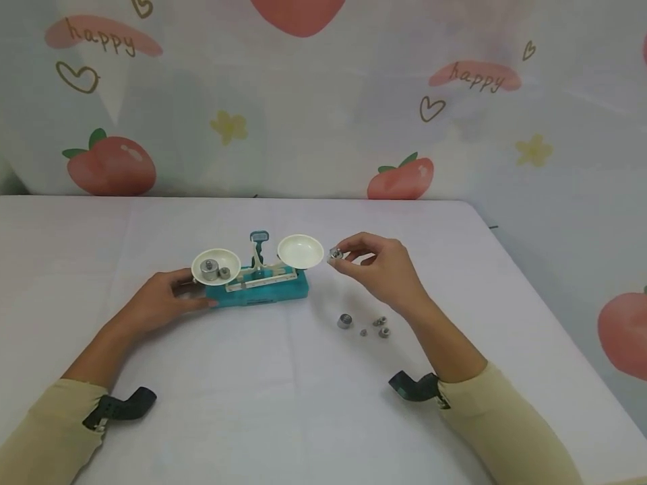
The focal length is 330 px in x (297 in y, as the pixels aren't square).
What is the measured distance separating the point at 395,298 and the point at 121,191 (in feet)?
1.94

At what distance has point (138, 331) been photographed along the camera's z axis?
40.6cm

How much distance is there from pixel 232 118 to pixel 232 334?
0.40 metres

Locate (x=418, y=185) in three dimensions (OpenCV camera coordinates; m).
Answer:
(0.219, -0.147, 0.774)

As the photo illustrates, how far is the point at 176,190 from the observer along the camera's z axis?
0.68 meters

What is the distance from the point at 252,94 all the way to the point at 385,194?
0.39m

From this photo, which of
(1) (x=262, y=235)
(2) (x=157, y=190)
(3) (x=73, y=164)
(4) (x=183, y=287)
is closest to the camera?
(1) (x=262, y=235)

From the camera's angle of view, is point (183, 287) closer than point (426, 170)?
Yes

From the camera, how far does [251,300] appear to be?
0.51 m

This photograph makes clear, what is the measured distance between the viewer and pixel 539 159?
678mm

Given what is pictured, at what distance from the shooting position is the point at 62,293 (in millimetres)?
460

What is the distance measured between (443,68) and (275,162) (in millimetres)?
338

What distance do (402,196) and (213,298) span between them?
517mm

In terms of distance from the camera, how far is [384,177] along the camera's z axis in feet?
2.36

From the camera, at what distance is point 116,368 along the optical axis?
0.38 meters

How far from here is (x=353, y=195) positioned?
74.4 centimetres

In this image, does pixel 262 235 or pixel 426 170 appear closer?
pixel 262 235

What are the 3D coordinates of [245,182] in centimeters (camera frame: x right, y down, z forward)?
(-16.3, -14.0, 66.9)

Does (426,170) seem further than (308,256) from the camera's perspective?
Yes

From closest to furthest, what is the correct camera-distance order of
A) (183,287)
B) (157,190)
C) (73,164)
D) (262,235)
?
(262,235)
(183,287)
(73,164)
(157,190)

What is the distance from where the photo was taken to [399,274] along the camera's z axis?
0.41m

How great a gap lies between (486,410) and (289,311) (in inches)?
11.30

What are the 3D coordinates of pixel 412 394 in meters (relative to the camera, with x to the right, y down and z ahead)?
(0.110, 0.210, 0.414)
